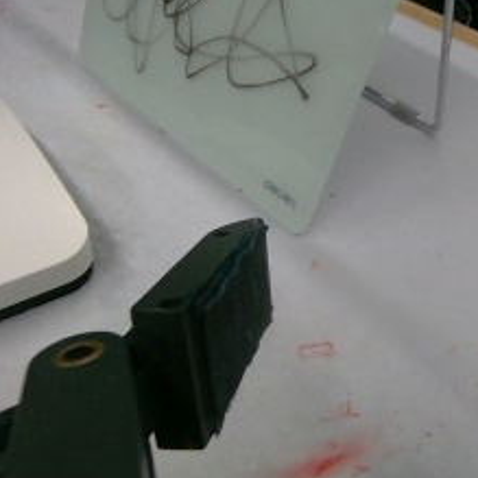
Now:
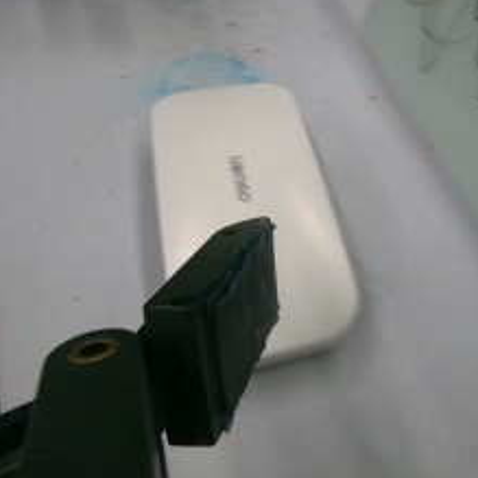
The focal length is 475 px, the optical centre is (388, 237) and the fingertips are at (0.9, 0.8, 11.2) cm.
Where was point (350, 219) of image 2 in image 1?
[88, 194]
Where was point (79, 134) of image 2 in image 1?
out of view
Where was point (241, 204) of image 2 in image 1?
out of view
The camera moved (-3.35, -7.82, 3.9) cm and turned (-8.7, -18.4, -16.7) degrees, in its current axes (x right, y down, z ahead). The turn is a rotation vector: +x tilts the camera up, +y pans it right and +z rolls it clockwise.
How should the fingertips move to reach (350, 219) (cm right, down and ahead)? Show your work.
Match in image 1: (88, 194)
Lens distortion: small
With the camera's turn undone = (88, 194) rotated by (8.7, 18.4, 16.7) degrees = (294, 74)
Parallax in y = 74 − 219 = -145 px
Pixels from centre = 74 − 237 = -163 px
Depth = (focal length × move down − pixels from centre × move ahead) / parallax = (475 × (-7.82) − (-163) × 3.9) / (-145) = (-3714.5 − (-635.7)) / (-145) = -3078.8 / (-145) = 21.2 cm
Right of the camera = (x − centre x) × depth / focal length = (350 − 388) × 21.2 / 475 = -1.7 cm
Down from the camera = (y − centre y) × depth / focal length = (219 − 237) × 21.2 / 475 = -0.8 cm
Offset = (right, down, depth) − fingertips = (-1.7, -0.8, 21.2) − (0.9, 0.8, 11.2) = (-2.6, -1.6, 10.0) cm
Would the fingertips close on that exact spot? no
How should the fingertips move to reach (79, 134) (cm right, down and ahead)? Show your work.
Match in image 1: out of view, so can't triangulate
Estimated depth ≈ 21.8 cm
Right of the camera = (x − centre x) × depth / focal length = (79 − 388) × 21.8 / 475 = -14.2 cm
Down from the camera = (y − centre y) × depth / focal length = (134 − 237) × 21.8 / 475 = -4.7 cm
Offset = (right, down, depth) − fingertips = (-14.2, -4.7, 21.8) − (0.9, 0.8, 11.2) = (-15.1, -5.5, 10.6) cm
Would the fingertips close on that exact spot? no
